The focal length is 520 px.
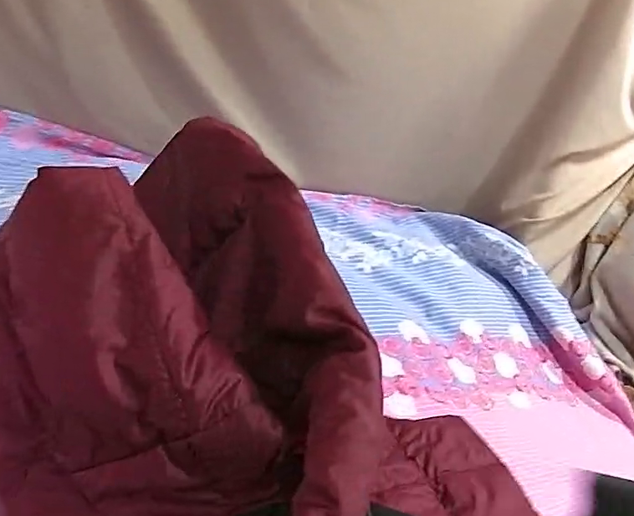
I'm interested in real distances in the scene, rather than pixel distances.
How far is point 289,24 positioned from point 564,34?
0.430m

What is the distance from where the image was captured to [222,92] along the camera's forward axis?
0.611m

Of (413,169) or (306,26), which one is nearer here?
(306,26)

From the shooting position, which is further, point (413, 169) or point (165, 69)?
point (413, 169)

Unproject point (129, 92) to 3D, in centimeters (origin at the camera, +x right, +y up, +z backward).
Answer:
(-22.7, 20.8, -57.6)

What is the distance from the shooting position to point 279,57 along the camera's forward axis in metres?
0.598

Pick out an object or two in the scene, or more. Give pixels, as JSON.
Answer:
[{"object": "jacket", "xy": [179, 326]}]

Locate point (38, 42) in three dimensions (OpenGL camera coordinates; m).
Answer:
(-0.318, 0.261, -0.493)

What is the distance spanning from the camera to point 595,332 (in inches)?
29.53

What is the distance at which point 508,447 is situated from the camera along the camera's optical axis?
504 mm

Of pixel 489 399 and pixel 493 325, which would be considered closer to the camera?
pixel 489 399

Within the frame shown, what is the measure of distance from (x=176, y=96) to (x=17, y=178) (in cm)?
21.7

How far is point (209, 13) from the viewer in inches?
21.12

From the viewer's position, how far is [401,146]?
745 millimetres

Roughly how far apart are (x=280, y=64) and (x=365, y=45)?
0.110 m

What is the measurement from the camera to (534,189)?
2.546ft

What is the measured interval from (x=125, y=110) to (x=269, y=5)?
0.710 feet

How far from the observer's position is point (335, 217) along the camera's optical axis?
2.402ft
